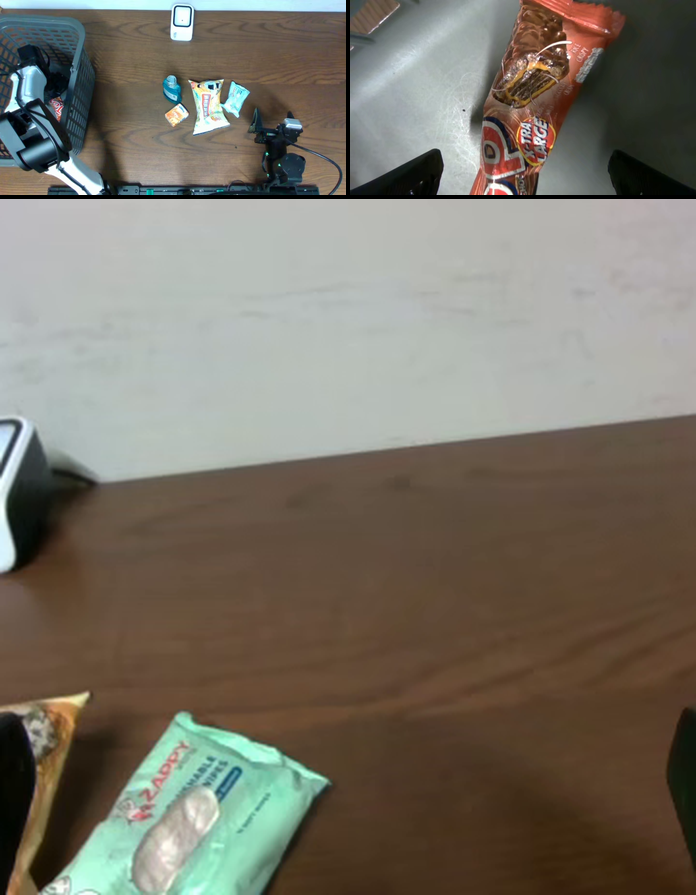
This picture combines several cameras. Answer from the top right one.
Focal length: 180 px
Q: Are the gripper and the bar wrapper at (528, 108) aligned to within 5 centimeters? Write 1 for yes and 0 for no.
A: 1
